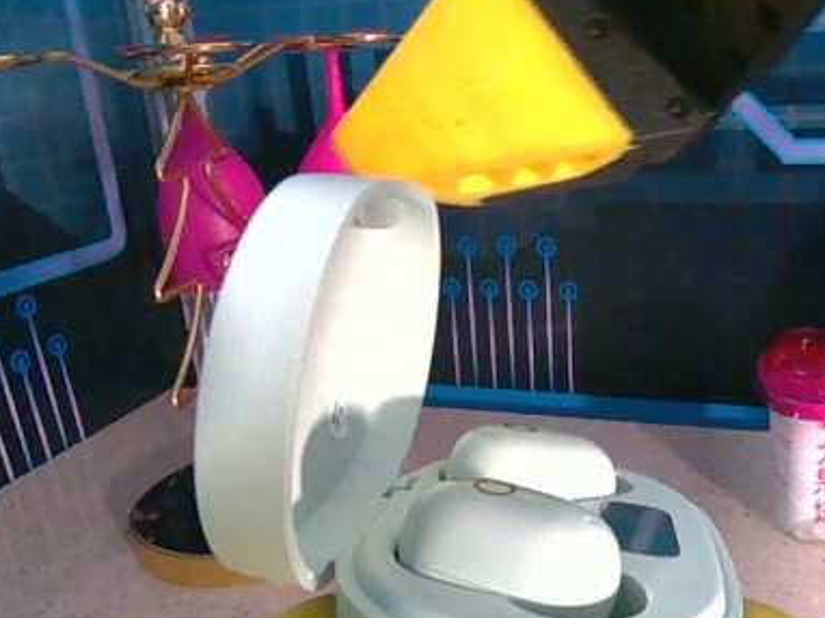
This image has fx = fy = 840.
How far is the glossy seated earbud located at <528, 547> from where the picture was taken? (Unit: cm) 7.2 cm.
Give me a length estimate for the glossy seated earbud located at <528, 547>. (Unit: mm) 20 mm.
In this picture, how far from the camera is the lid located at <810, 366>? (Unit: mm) 480 mm.
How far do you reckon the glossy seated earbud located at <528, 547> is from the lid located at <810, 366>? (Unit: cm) 44.0 cm.
